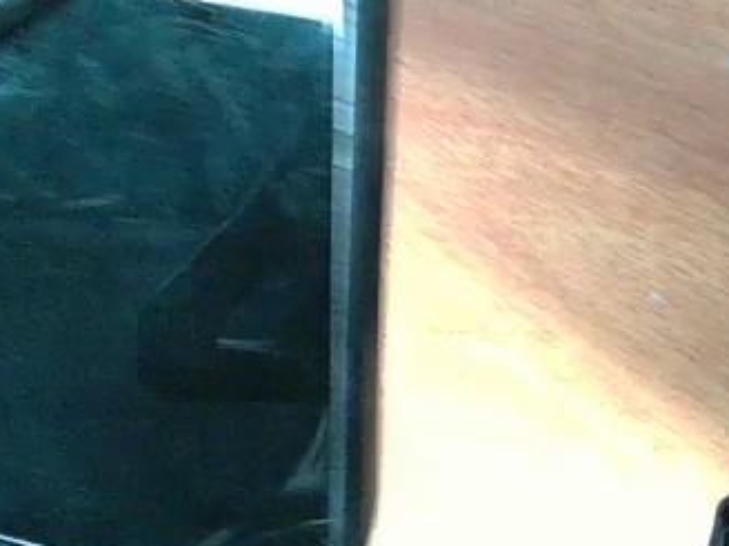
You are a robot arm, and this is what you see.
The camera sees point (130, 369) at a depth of 4.3 inches.
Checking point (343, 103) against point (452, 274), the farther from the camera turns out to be point (452, 274).
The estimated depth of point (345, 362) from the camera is 3.9 inches.
